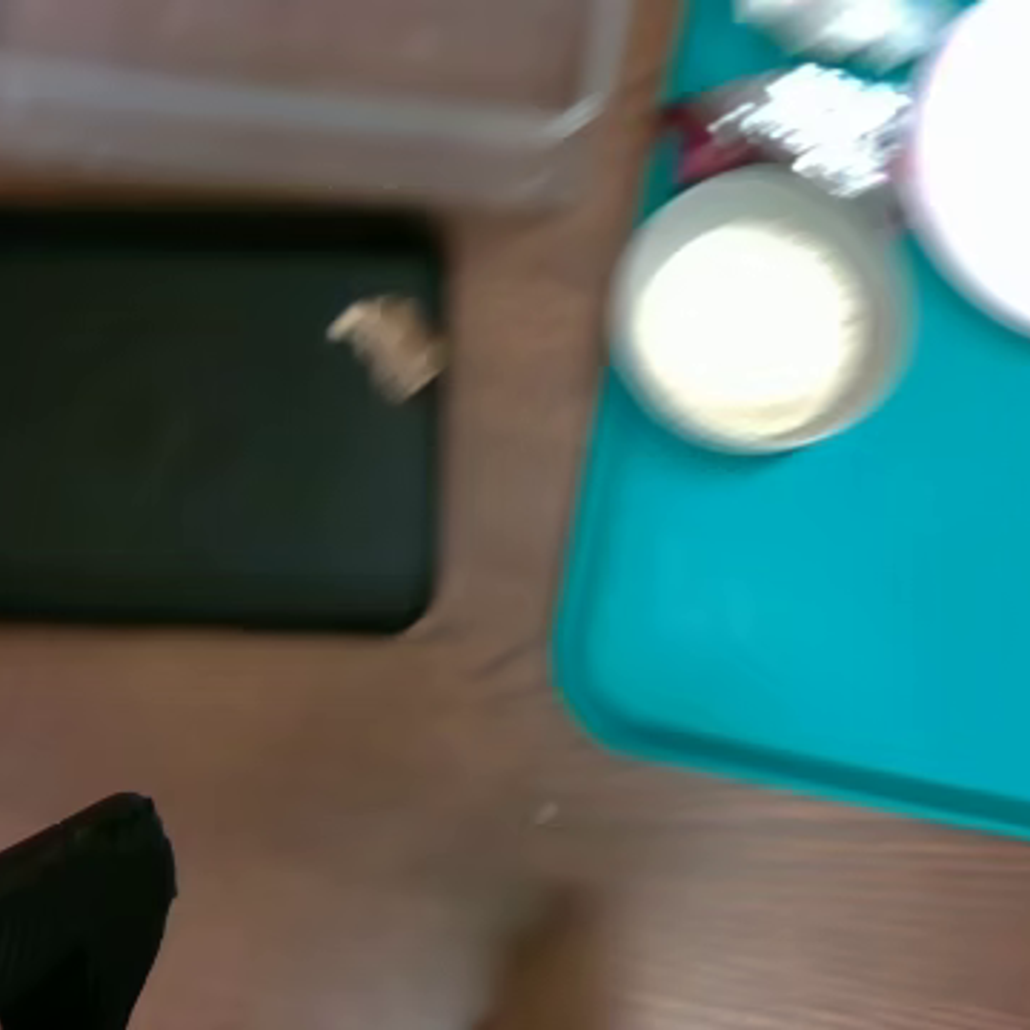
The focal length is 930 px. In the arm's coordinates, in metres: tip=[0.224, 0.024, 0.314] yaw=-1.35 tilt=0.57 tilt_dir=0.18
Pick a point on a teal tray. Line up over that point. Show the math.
Teal tray: pixel (925, 619)
Spot straight below the gripper: (592, 674)
Gap right in the image ≈ 0.149 m
Gap up in the image ≈ 0.026 m
Image right, in the arm's axes = (cos(yaw), sin(yaw)) = (cos(-1.35), sin(-1.35)) = (0.219, -0.976)
Image up, in the arm's axes = (-sin(yaw), cos(yaw)) = (0.976, 0.219)
Move = gap right · image right + gap up · image up = 0.149 · (0.219, -0.976) + 0.026 · (0.976, 0.219) = (0.058, -0.140) m
Target = tip + move = (0.224, 0.024) + (0.058, -0.140) = (0.282, -0.116) m
Distance to move = √(0.058² + (-0.140)²) = 0.152 m
Lined up already (within 0.02 m)? 0.152 ≥ 0.02, so no
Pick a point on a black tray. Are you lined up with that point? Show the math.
Black tray: pixel (110, 453)
Spot straight below the gripper: (592, 674)
Gap right in the image ≈ -0.221 m
Gap up in the image ≈ 0.098 m
Image right, in the arm's axes = (cos(yaw), sin(yaw)) = (cos(-1.35), sin(-1.35)) = (0.219, -0.976)
Image up, in the arm's axes = (-sin(yaw), cos(yaw)) = (0.976, 0.219)
Move = gap right · image right + gap up · image up = -0.221 · (0.219, -0.976) + 0.098 · (0.976, 0.219) = (0.047, 0.237) m
Target = tip + move = (0.224, 0.024) + (0.047, 0.237) = (0.271, 0.261) m
Distance to move = √(0.047² + 0.237²) = 0.242 m
Lined up (within 0.02 m)? 0.242 ≥ 0.02, so no
